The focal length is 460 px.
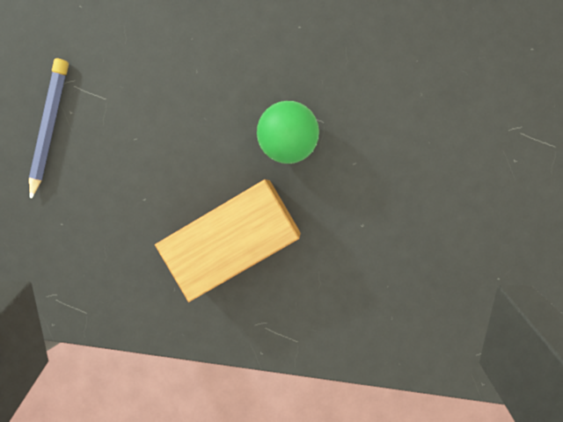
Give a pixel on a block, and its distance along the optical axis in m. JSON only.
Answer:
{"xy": [228, 240], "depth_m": 0.286}

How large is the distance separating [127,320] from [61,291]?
0.05 m

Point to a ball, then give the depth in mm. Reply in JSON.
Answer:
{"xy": [288, 132], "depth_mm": 275}

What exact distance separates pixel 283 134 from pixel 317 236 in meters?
0.08

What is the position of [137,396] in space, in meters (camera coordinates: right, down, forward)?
(-0.381, 0.490, 1.209)

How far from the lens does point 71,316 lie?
1.089 ft

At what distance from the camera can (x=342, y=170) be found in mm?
313

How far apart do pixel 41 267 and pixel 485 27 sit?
1.148 feet

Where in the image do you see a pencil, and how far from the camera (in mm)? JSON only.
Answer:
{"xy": [47, 123], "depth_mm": 317}

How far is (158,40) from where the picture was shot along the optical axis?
317 millimetres

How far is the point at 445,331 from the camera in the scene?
0.31 m

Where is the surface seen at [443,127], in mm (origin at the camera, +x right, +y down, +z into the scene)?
(109, -56, 307)

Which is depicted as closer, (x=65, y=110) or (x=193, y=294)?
(x=193, y=294)

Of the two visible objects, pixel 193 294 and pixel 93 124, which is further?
pixel 93 124

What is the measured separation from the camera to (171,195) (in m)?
0.32

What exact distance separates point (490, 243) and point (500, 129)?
0.08m

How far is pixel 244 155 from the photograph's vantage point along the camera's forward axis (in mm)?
317

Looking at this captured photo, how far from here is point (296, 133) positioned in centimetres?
27.6

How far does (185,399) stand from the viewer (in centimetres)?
120.1
